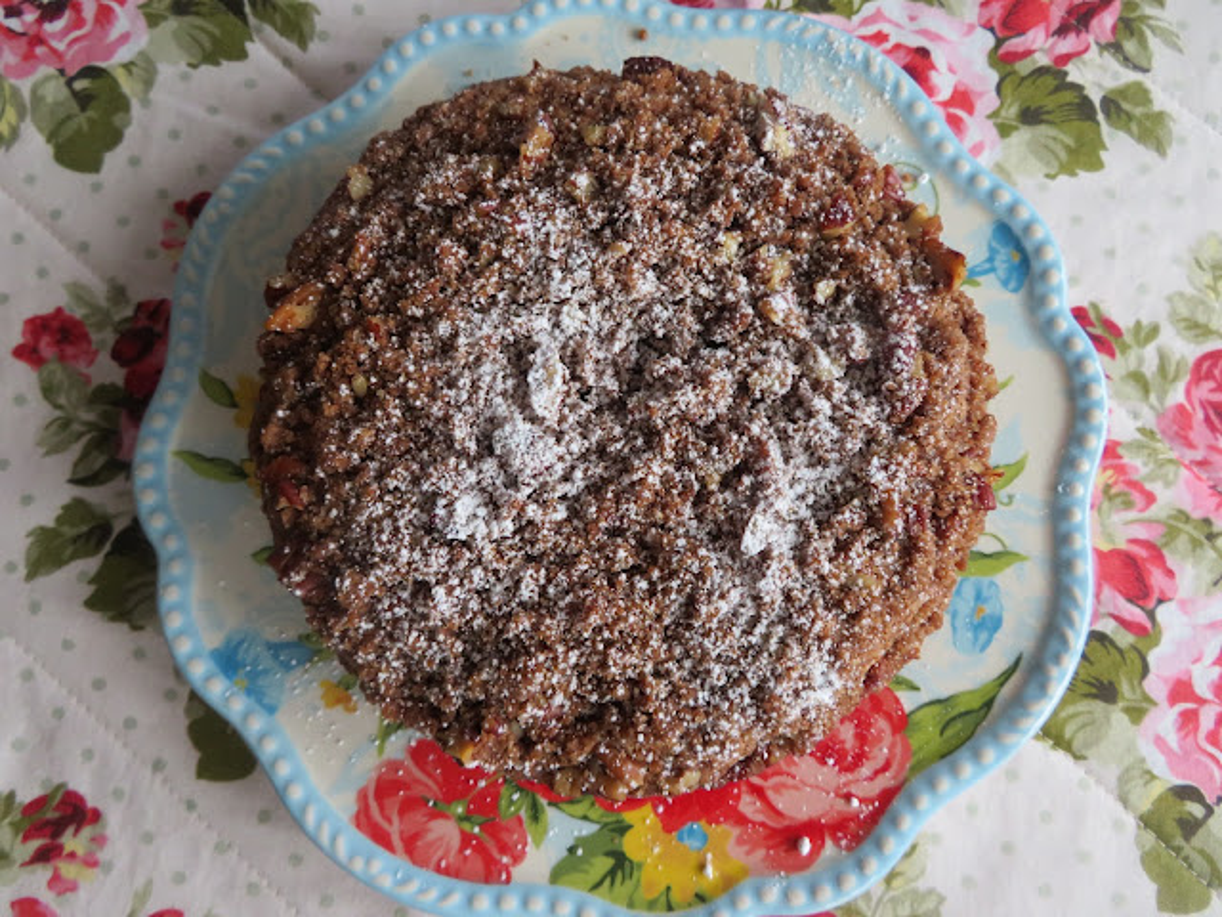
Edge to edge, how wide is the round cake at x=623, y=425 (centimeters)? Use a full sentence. The span of the round cake at x=623, y=425 from edge to edge is 20.3 centimetres.
